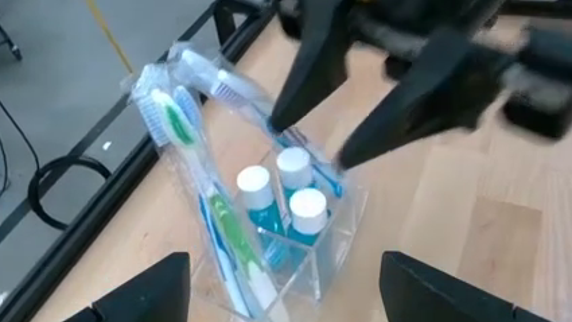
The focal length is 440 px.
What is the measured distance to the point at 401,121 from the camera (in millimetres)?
209

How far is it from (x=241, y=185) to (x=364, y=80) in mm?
262

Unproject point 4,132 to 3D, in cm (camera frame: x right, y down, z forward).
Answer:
(-132.6, -13.7, 193.8)

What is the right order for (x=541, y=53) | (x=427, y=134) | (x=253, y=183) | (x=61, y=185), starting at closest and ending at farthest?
1. (x=541, y=53)
2. (x=427, y=134)
3. (x=253, y=183)
4. (x=61, y=185)

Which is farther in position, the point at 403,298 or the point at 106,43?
the point at 106,43

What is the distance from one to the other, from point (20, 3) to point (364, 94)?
327.7 centimetres

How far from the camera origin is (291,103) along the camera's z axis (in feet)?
0.754

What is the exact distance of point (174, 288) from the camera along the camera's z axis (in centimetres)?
8.6

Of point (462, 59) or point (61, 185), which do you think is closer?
point (462, 59)

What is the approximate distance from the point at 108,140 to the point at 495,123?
1.682 m

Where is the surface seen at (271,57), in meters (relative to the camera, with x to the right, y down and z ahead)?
(-0.020, -0.127, 0.546)

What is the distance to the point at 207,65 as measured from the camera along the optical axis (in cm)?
24.3

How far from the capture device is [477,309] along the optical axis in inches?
2.95

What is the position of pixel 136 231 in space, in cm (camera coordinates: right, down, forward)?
(-13.7, 6.4, 38.4)

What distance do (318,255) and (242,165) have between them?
0.557 ft

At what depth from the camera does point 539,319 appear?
0.072 meters

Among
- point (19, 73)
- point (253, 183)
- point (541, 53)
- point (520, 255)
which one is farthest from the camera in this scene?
point (19, 73)

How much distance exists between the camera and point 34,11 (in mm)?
2803

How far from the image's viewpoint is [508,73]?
0.205 meters

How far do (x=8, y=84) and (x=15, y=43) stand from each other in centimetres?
44.6

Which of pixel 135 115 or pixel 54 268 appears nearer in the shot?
pixel 54 268

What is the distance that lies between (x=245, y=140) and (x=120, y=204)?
0.140 metres

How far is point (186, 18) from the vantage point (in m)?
2.439
